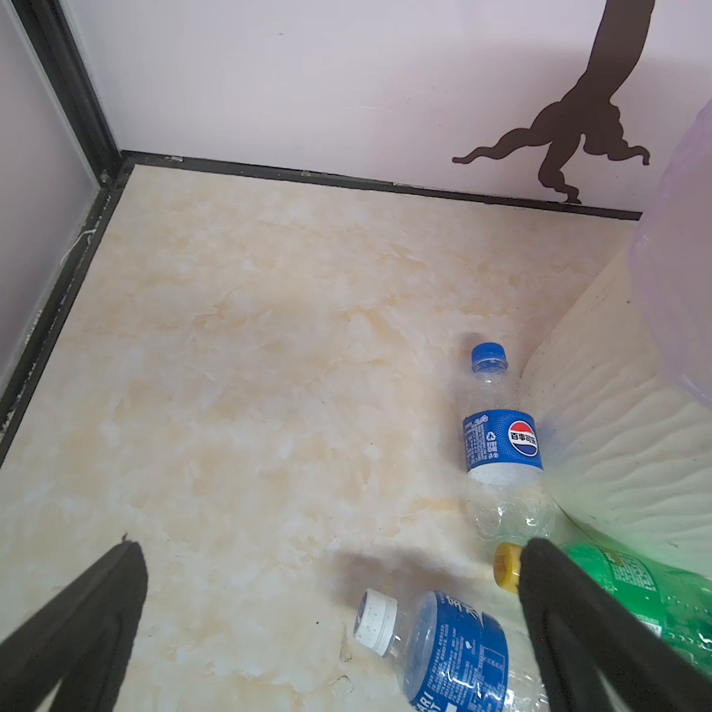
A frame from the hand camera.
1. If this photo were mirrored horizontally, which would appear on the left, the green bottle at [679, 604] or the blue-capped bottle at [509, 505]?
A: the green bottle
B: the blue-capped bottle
A
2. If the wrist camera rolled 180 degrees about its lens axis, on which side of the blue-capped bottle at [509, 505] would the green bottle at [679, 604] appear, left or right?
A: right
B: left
B
